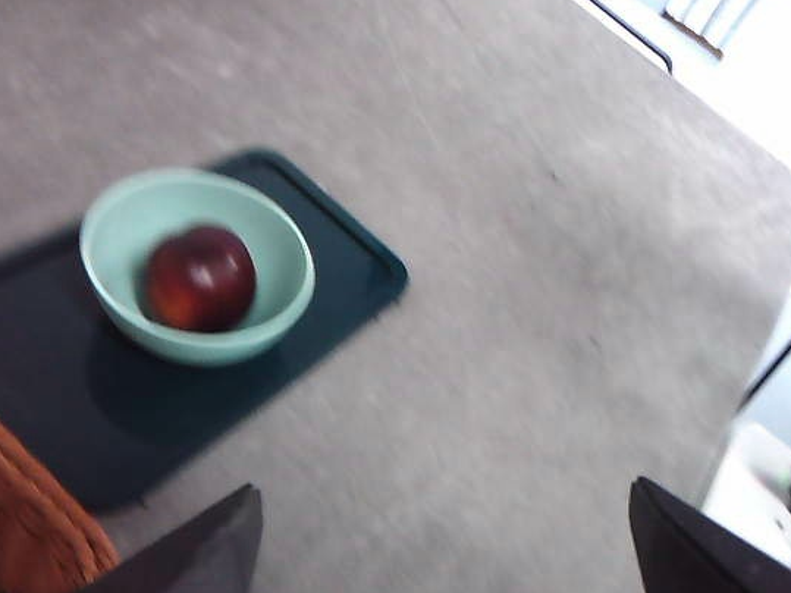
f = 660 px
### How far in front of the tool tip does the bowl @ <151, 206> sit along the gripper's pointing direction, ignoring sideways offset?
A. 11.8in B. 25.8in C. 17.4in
A

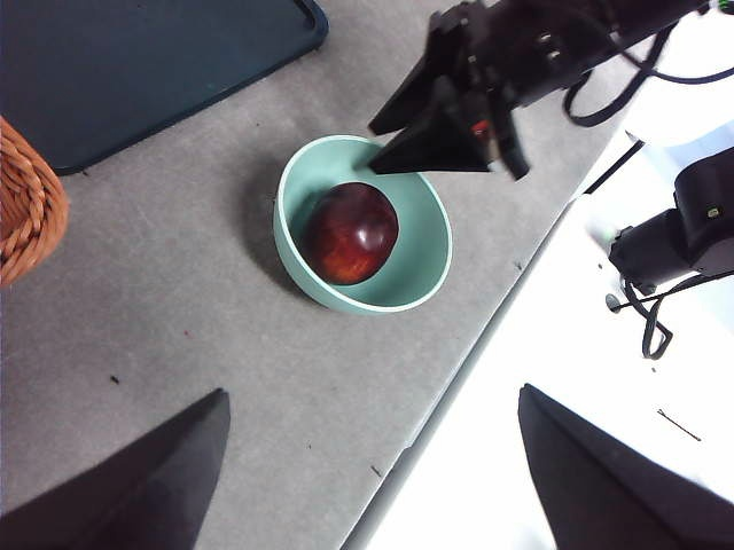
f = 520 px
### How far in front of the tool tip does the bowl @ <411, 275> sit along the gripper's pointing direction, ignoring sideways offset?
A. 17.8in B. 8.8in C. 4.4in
B

